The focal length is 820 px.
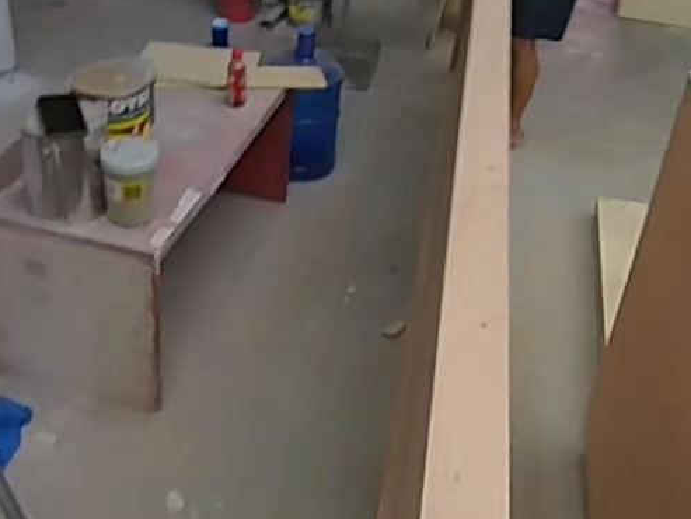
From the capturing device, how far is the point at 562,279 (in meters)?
1.99

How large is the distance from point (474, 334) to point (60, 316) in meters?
1.08

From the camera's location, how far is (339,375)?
6.679 ft

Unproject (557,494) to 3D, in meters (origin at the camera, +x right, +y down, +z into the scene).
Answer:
(0.426, 0.461, 1.698)

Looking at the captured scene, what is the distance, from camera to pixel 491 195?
3.516 ft

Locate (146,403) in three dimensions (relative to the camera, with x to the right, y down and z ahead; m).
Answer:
(-0.403, 0.285, 1.757)

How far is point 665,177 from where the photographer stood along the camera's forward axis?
4.531 ft

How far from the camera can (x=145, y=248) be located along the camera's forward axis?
1.65 meters

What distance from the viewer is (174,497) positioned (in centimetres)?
169.2

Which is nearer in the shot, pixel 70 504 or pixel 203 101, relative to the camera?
pixel 70 504

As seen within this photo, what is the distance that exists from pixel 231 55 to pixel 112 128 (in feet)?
1.53

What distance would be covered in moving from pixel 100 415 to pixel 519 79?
63.36 inches

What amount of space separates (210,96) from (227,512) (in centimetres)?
98.0

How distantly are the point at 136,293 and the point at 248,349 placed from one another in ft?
1.37

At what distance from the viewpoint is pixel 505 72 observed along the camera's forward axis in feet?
4.49

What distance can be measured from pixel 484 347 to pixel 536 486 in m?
0.94

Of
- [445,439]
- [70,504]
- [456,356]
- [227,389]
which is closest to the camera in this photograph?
[445,439]

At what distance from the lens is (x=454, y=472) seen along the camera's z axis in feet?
2.50

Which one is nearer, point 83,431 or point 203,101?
point 83,431

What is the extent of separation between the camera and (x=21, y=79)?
2702mm

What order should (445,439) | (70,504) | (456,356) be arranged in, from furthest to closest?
(70,504), (456,356), (445,439)

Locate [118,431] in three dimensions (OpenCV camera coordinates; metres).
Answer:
(-0.450, 0.334, 1.732)
